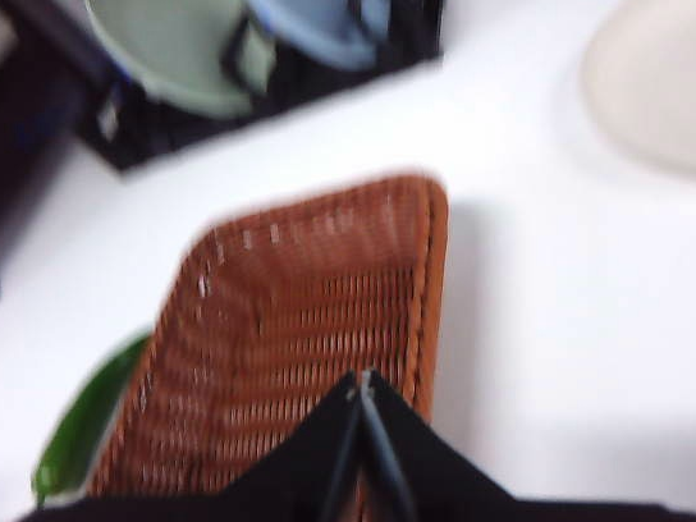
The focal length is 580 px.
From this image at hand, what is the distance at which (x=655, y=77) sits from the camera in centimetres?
38.0

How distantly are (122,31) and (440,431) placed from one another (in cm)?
46.8

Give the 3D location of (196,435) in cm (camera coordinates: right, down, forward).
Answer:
(-9.7, 11.2, 36.9)

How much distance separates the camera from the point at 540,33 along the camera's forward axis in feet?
1.587

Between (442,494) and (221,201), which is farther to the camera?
(221,201)

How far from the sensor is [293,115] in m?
0.609

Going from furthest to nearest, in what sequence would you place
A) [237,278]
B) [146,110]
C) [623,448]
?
[146,110]
[237,278]
[623,448]

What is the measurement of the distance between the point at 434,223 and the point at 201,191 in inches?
14.04

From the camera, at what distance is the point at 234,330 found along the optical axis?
42.1 cm

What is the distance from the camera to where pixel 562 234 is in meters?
0.351

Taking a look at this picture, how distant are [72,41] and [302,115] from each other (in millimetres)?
474

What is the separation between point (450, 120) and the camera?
0.474m

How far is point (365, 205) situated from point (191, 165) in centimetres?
35.9

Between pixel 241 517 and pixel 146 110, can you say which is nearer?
pixel 241 517

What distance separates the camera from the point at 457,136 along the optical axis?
1.503 feet

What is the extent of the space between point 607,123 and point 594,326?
13.5cm

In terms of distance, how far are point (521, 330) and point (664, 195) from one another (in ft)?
0.375

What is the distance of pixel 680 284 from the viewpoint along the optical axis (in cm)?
29.6

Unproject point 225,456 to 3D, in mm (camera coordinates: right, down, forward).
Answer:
(-77, 123, 362)

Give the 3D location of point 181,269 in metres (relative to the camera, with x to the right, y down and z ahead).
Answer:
(-0.117, 0.006, 0.407)

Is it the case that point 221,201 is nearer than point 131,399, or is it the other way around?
point 131,399

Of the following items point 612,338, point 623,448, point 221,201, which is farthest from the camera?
point 221,201

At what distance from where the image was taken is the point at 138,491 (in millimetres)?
332
